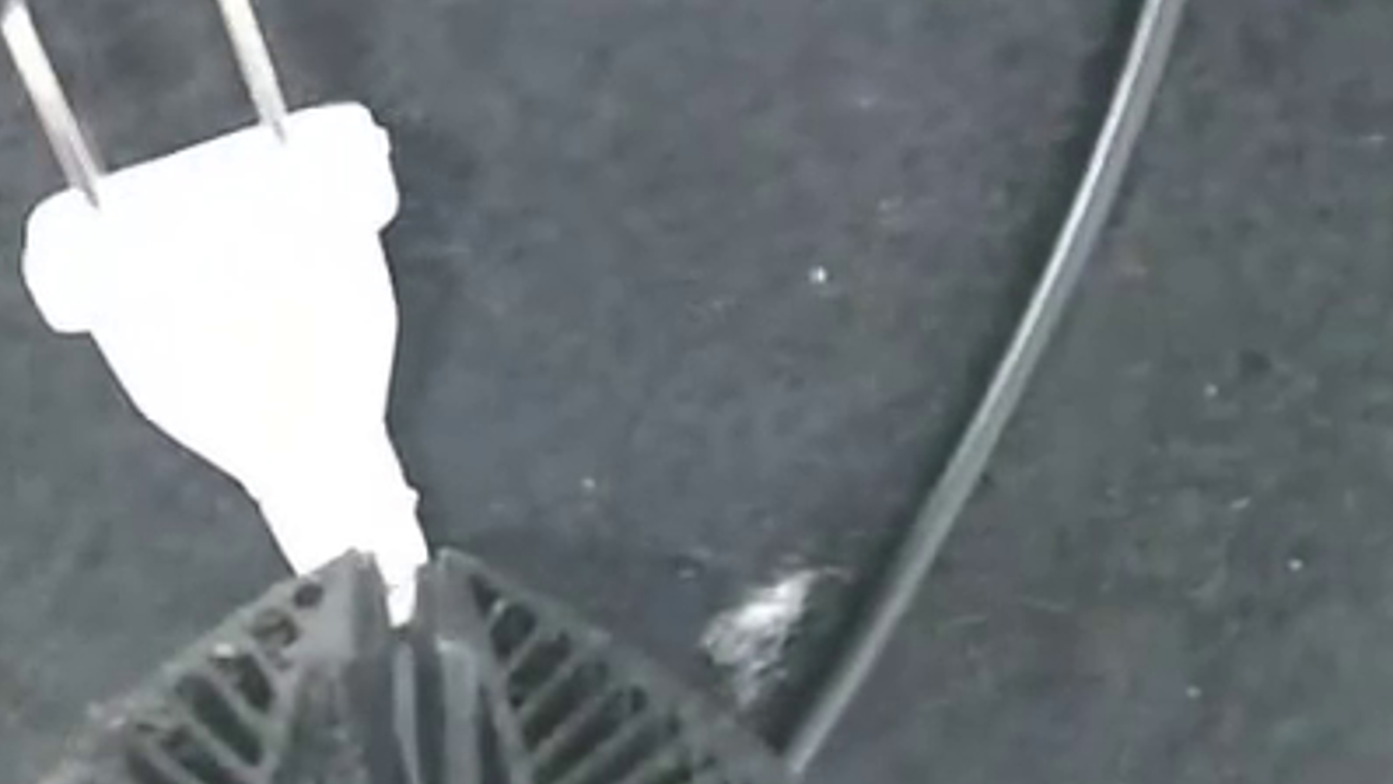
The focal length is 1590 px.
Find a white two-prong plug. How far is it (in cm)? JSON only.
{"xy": [225, 274], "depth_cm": 11.0}
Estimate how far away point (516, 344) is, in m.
0.119
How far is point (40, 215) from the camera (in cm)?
11.0
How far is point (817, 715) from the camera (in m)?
0.134
